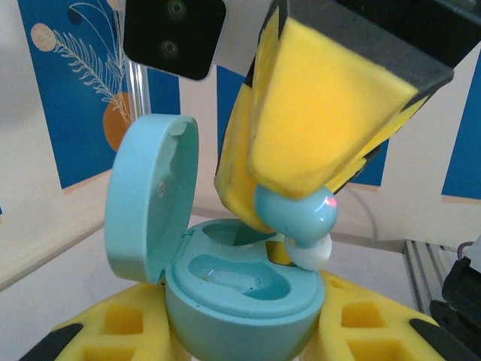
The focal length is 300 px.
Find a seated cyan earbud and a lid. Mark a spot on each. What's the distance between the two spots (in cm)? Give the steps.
Seated cyan earbud: at (306, 219), depth ≈ 6.7 cm
Lid: at (131, 233), depth ≈ 5.8 cm
Offset in the image plane ≈ 3.6 cm
Depth offset = 6.7 − 5.8 = 0.9 cm
Total distance = √(offset in the image plane² + depth offset²) = √(3.6² + 0.9²) = 3.7 cm
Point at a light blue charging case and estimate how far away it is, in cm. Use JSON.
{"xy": [239, 306], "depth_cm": 5.7}
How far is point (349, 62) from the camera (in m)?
0.064
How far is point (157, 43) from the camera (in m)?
0.132
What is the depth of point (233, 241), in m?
0.098
